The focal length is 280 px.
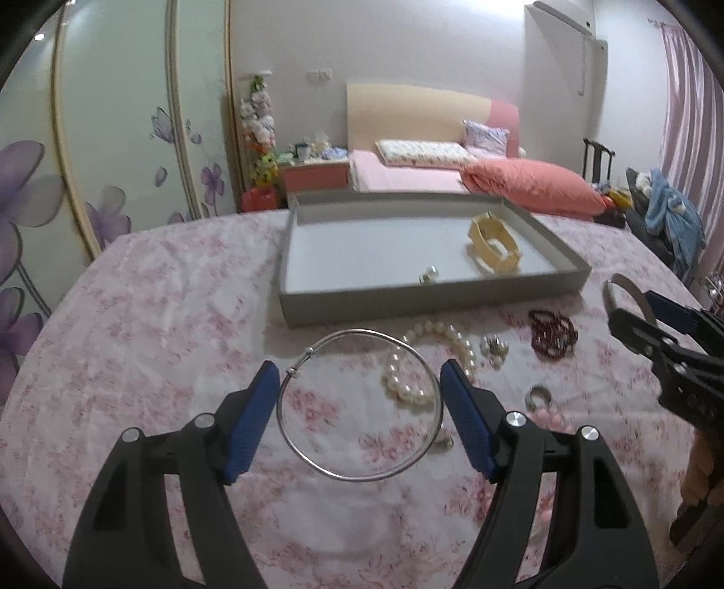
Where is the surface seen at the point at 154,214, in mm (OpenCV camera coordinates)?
(-904, -356, 931)

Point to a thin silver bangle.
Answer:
(317, 462)

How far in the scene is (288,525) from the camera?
0.342ft

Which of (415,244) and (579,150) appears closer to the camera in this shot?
(415,244)

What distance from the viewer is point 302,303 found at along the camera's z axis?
0.652 feet

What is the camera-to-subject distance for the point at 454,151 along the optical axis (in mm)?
1694

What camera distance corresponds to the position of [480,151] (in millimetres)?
1770

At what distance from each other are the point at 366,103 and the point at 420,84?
467mm

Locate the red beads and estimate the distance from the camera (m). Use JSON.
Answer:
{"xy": [553, 337], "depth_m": 0.200}

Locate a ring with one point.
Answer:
(541, 394)

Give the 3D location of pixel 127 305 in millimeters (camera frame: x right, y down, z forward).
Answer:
(-261, 11, 229)

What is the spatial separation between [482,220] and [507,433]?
0.284 m

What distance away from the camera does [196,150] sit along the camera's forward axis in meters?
1.206

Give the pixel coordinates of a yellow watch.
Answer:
(493,244)

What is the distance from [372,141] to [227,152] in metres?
1.084

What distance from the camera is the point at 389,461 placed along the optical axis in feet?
0.447

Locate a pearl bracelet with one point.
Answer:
(462, 349)

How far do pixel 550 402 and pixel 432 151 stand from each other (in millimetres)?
1855

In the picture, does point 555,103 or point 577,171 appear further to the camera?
point 577,171

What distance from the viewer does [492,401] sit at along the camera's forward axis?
7.9 centimetres

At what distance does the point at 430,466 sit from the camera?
0.132 meters

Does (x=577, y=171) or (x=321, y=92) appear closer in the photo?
(x=321, y=92)

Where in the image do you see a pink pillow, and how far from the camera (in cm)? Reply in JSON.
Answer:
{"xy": [530, 190], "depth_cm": 99.4}
